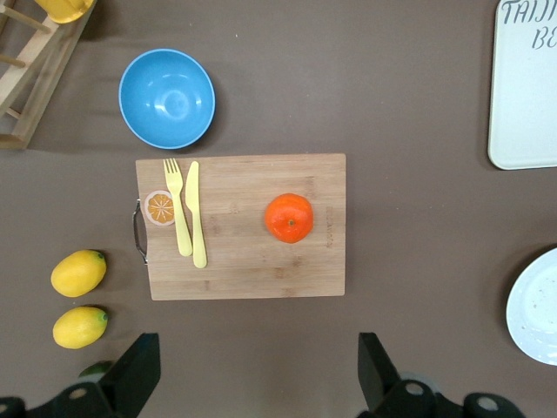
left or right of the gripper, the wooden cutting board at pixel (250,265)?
I'm going with left.
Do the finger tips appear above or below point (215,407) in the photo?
The finger tips appear above point (215,407) in the photo.
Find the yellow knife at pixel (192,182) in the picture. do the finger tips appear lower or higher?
In the picture, the finger tips appear lower than the yellow knife at pixel (192,182).
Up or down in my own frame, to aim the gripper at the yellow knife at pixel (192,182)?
For pointing at the yellow knife at pixel (192,182), the required vertical shift in gripper coordinates is up.
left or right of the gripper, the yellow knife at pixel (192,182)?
I'm going with left.
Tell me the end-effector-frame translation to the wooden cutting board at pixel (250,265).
It's 1.7 inches left, 2.3 inches down and 15.5 inches forward in the gripper's frame.
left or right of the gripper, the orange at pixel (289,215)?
I'm going with right.
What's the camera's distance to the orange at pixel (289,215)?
Around 19.1 inches.
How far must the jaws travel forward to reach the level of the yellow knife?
14.7 inches in the pointing direction.
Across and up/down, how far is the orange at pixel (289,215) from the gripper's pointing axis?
The sideways and vertical offset from the gripper's axis to the orange at pixel (289,215) is 0.8 inches right and 1.2 inches up.
